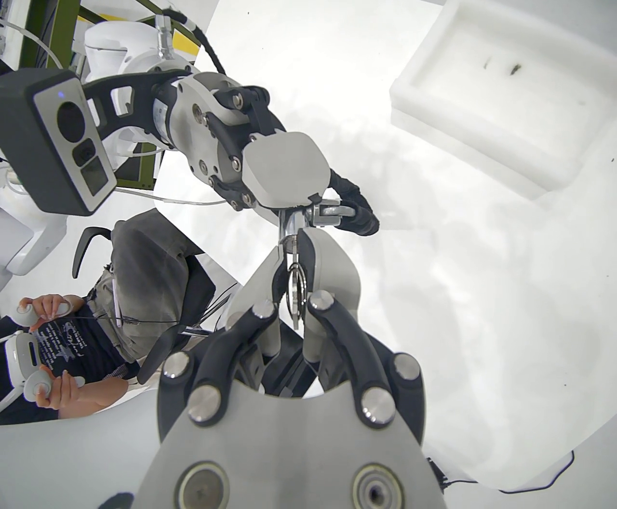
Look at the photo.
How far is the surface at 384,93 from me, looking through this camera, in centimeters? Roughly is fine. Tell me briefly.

The estimated depth of the surface at 384,93 from the camera is 37 centimeters.

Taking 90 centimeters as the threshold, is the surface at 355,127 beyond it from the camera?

Nope.

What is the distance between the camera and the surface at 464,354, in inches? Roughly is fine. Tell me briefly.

The surface at 464,354 sits 14 inches from the camera.

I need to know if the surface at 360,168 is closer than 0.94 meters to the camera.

Yep.

